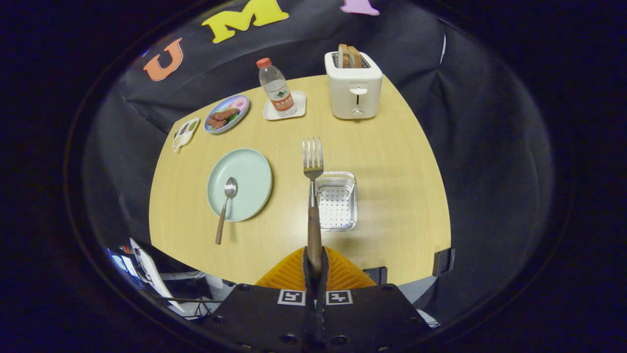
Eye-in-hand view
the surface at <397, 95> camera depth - 42.9 centimetres.
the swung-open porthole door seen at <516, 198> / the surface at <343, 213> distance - Not in view.
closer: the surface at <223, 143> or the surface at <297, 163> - The surface at <297, 163>.
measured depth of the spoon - 33.7 centimetres.
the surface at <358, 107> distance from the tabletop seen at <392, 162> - 17.3 centimetres.
